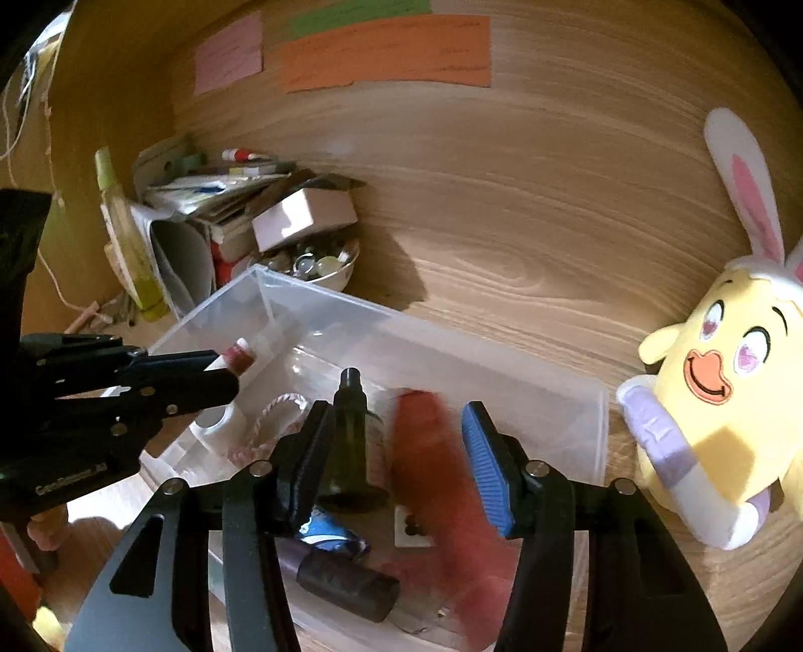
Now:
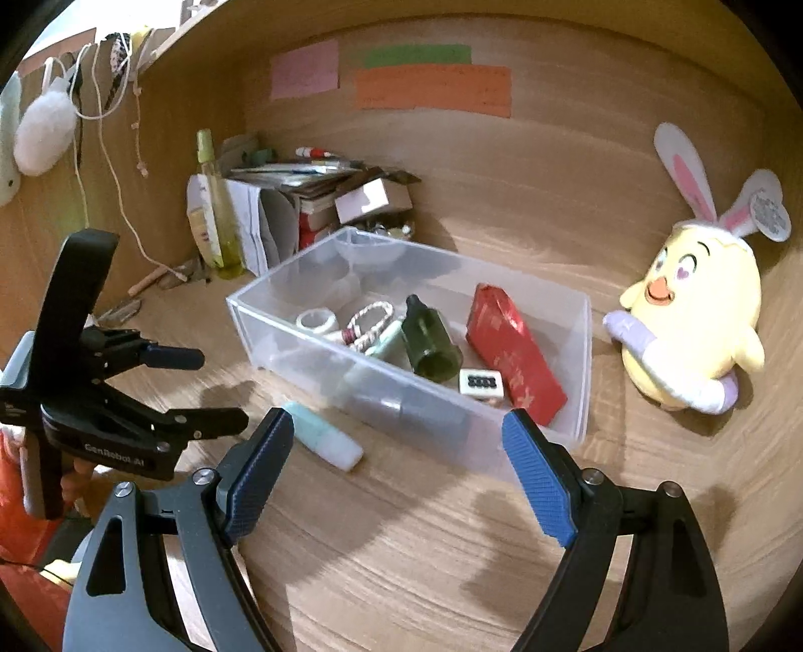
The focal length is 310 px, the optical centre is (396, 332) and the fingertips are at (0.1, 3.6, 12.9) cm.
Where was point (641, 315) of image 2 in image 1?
[676, 409]
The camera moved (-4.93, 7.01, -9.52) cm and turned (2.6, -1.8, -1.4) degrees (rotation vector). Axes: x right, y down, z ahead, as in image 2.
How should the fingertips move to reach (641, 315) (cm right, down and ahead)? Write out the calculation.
Match in image 1: (676, 409)
Lens distortion: too large to triangulate
Depth by eye: about 21.4 cm
Right of the camera: about 22.1 cm
Down from the camera: about -1.5 cm
From the fingertips = (right, down, depth) - fingertips = (22.1, -1.5, 21.4) - (0.1, 3.6, 12.9) = (22.0, -5.1, 8.5) cm
Between the fingers? no
